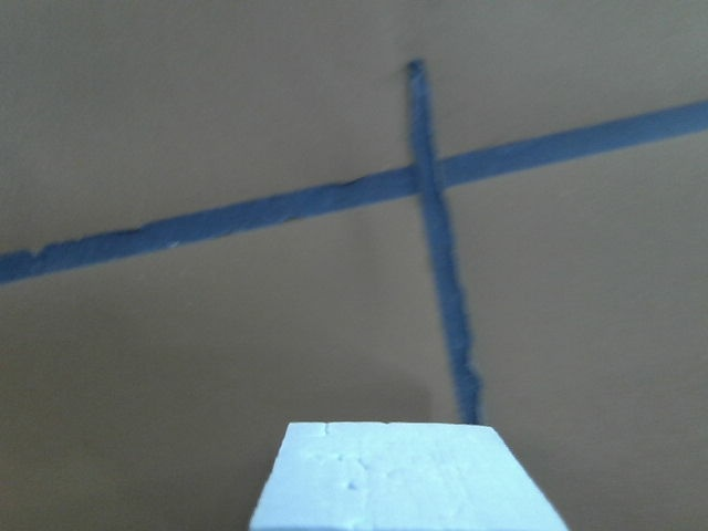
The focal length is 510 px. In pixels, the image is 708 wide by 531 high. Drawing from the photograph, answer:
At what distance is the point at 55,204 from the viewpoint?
0.562ft

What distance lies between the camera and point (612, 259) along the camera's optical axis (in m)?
0.174

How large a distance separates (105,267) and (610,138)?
0.175 m

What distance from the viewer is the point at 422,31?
173mm

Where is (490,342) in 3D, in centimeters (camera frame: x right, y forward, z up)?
(4.6, 17.4, -2.5)

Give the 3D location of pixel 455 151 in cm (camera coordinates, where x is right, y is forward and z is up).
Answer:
(3.4, 17.3, 4.0)

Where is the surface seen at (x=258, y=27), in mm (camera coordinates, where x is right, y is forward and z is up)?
(-32, 172, 81)

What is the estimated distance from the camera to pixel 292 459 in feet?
0.415

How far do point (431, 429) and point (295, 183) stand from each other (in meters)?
0.089

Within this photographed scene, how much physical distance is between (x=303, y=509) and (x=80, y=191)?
0.420 ft

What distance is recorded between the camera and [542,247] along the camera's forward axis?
0.570 ft

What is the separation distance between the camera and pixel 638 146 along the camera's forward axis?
0.174 metres

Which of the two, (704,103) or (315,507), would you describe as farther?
(704,103)

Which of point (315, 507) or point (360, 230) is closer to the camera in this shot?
point (315, 507)

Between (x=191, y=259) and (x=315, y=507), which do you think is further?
(x=191, y=259)

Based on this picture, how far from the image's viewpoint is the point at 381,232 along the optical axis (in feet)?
0.567

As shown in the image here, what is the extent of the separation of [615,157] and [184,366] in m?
0.161

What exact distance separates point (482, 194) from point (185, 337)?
11.1 centimetres

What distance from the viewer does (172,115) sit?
172mm

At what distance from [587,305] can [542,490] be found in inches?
2.53

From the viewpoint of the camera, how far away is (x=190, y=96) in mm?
172
